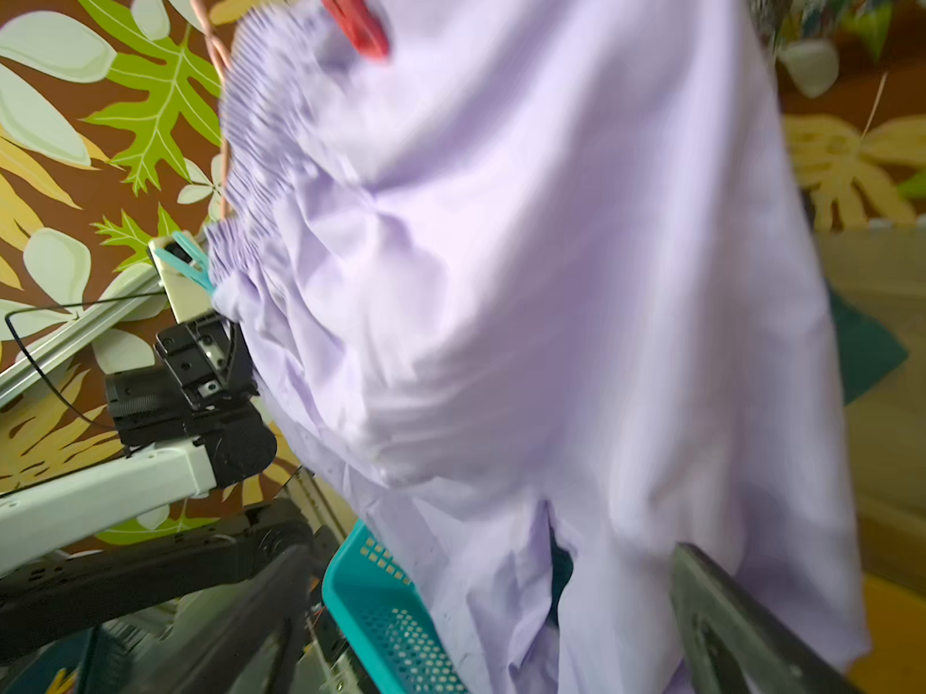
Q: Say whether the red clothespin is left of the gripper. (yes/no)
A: yes
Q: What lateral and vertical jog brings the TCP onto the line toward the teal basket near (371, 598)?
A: 5.2 inches left, 13.6 inches down
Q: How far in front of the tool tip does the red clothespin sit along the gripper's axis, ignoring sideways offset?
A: 3.7 inches
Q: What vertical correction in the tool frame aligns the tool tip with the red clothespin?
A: 4.7 inches up
